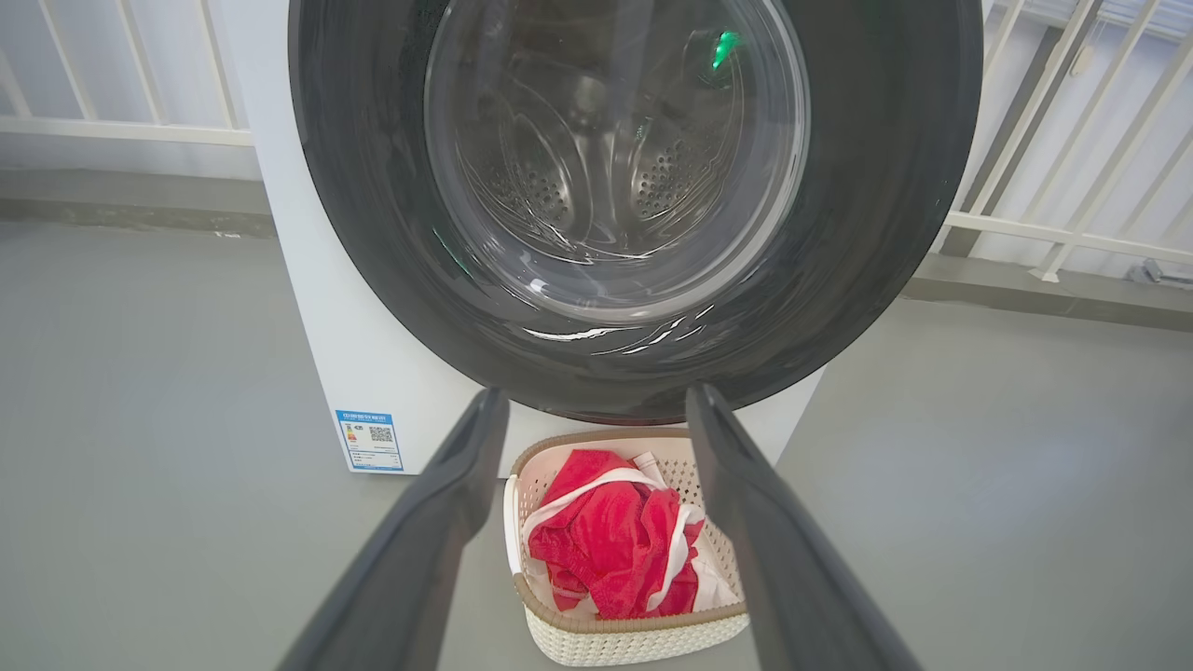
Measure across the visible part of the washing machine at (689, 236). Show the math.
Physical size: about 59.4 cm
Edge pixels: (279, 236), (933, 236)
Apparent size = 933 - 279 = 654 px
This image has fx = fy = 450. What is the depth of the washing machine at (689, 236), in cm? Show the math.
Distance = focal length * physical size / apparent size = 450 * 59.4 / 654 = 40.9 cm
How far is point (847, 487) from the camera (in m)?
0.734
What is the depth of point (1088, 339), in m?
1.376
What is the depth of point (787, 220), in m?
0.428
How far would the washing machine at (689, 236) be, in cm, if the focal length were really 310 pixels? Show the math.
Distance = focal length * physical size / apparent size = 310 * 59.4 / 654 = 28.2 cm
